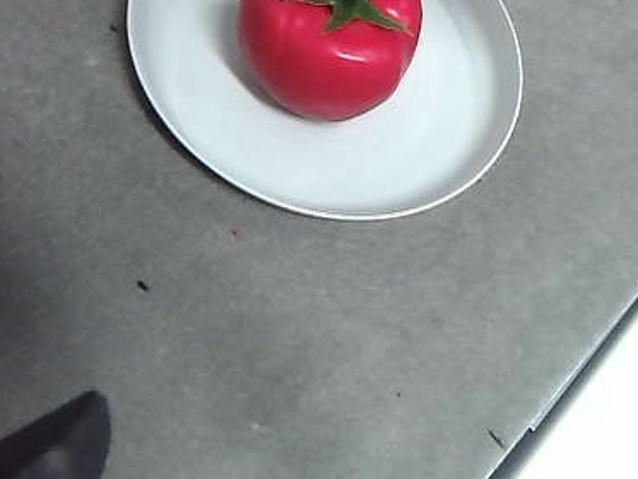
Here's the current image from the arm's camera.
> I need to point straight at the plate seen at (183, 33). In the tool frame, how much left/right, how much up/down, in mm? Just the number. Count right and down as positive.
-100, -27
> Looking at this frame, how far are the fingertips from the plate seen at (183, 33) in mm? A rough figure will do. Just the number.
280
